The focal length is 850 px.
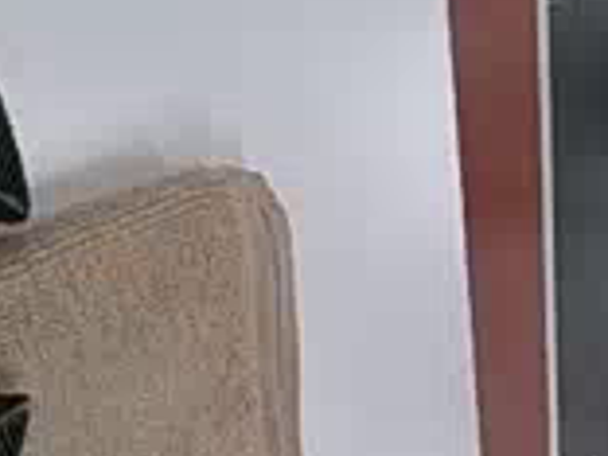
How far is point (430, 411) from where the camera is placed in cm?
43.9

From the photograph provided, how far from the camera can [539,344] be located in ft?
10.126

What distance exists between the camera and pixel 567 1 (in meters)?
3.038

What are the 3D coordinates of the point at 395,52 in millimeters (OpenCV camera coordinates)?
(41, -77, 382)

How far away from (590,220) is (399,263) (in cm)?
335.4

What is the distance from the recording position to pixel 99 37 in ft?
0.864

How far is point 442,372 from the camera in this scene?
44.7 cm

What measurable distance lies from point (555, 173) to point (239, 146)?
9.658 feet

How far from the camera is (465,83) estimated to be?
237.1 cm

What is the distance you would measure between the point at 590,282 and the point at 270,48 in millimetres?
3555

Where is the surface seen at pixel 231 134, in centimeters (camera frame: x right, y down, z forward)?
(-2.5, -3.3, 30.6)

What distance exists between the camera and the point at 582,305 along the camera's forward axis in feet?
11.635

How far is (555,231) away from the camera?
315.4 cm

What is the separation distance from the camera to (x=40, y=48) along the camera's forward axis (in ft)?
0.813

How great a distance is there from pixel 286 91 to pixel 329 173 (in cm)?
4.1

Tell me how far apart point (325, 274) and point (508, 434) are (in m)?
2.736

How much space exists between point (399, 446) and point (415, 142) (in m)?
0.149

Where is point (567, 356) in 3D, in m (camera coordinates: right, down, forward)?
(1.085, 0.532, 3.426)
